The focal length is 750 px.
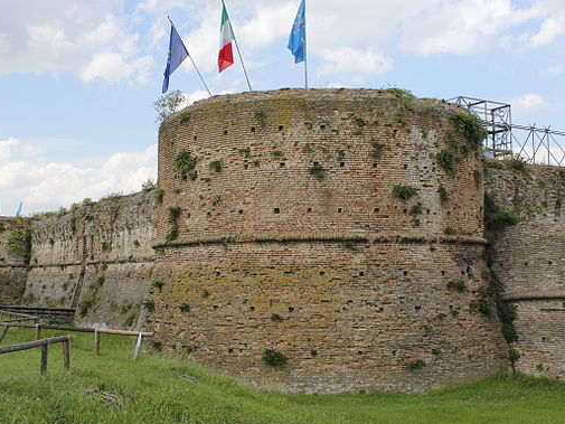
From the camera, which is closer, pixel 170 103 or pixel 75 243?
pixel 170 103

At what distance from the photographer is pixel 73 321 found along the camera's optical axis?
31.6 m

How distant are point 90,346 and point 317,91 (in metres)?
8.02

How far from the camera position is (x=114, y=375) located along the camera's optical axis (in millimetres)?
11604

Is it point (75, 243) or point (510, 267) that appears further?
point (75, 243)

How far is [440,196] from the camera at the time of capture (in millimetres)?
18062

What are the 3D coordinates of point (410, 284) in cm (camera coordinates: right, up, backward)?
(293, -167, -1733)

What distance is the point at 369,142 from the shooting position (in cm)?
1767

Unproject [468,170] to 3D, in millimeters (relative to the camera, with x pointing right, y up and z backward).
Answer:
(4661, 1041, -18906)

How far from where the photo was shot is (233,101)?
719 inches

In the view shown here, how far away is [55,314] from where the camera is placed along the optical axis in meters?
32.1

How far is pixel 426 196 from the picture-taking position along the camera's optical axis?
17.9 m

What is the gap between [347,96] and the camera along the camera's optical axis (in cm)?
1789

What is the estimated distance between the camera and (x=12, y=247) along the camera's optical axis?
138 feet

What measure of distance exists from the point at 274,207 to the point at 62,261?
73.2 feet

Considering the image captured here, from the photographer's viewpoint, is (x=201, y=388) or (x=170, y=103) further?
(x=170, y=103)

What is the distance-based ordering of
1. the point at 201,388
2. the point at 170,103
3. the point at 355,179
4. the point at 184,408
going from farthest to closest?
the point at 170,103 → the point at 355,179 → the point at 201,388 → the point at 184,408

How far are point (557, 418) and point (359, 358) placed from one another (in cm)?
432

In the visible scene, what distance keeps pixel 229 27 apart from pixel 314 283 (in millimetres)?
7392

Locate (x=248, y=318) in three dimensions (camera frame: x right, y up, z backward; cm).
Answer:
(-77, -244, -1717)

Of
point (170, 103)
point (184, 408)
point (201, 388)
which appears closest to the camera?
point (184, 408)

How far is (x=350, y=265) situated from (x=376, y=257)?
2.09 ft

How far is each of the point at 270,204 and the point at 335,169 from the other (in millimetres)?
1716
